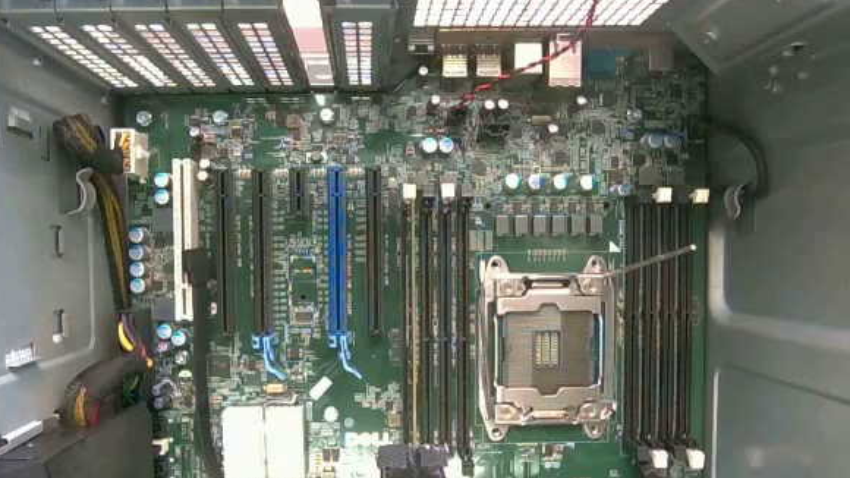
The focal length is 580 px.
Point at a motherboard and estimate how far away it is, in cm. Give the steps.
Position in the image: (415, 245)
Endpoints: (134, 299), (702, 299)
Apparent span = 702 - 134 = 568 px
True span: about 31.7 cm
Depth = focal length * true span / apparent span = 580 * 31.7 / 568 = 32.4 cm
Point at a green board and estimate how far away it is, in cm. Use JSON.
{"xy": [545, 468], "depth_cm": 32.5}
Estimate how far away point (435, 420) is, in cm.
32.0
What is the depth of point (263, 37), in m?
0.236
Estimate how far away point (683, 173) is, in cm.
31.6
